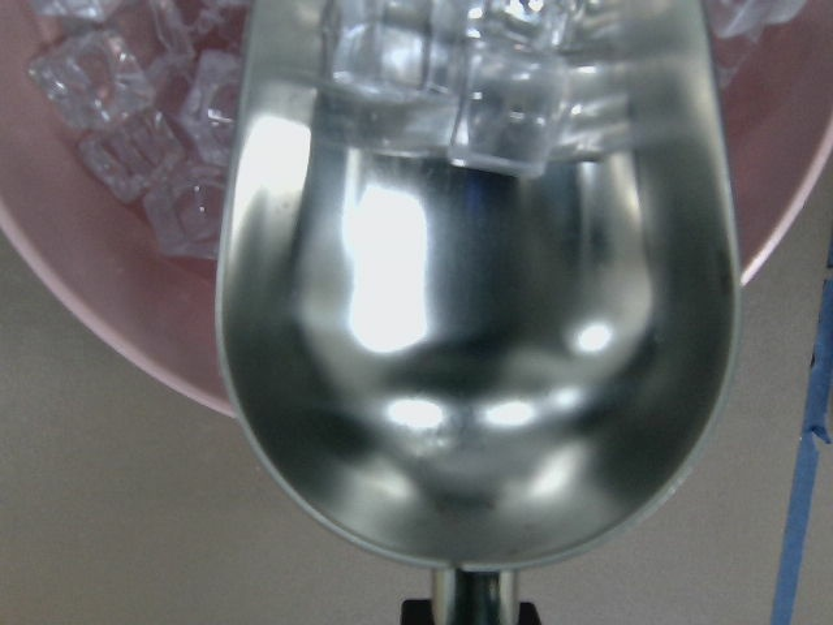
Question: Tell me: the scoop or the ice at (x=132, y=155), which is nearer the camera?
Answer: It looks like the scoop is nearer.

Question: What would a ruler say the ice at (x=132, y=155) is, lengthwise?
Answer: 2.3 centimeters, roughly.

